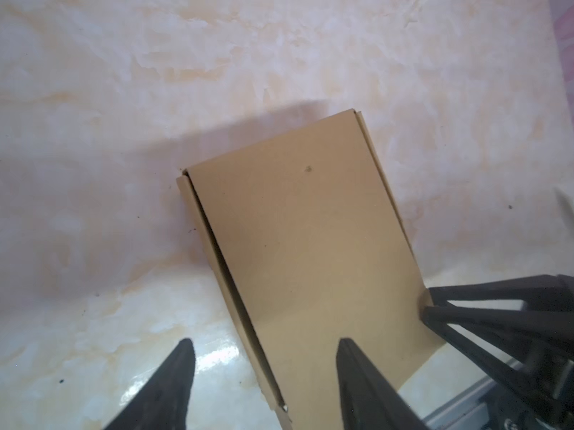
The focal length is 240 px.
Question: How far does the camera sit from the spot at <73, 199>, in centimeters?
Answer: The spot at <73, 199> sits about 15.6 cm away.

Question: Depth estimate for the spot at <68, 128>, please. Answer in centimeters.
Answer: I'd say 15.8 cm.

Question: How far away from the viewer does the spot at <97, 348> sit, in centimeters?
Answer: 15.6 cm.

Question: Tell me the distance from the viewpoint to the spot at <335, 42>. Answer in centimeters.
Answer: Looks like 26.8 cm.

Question: Depth ordering question: the spot at <250, 304> in front of the spot at <208, 325> relative to the camera? Answer yes or no.
Answer: Yes.

